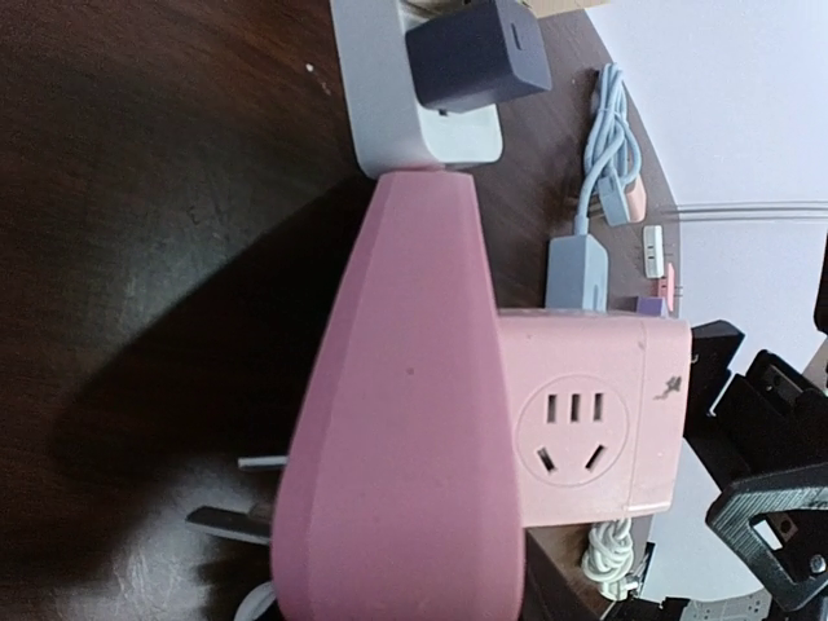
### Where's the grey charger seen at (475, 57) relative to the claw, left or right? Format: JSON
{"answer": "right"}

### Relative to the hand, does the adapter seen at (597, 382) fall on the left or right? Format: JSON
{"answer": "right"}

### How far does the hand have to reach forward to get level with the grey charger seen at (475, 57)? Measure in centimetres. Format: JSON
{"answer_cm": 6.8}

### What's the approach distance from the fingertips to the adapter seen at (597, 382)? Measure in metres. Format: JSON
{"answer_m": 0.024}

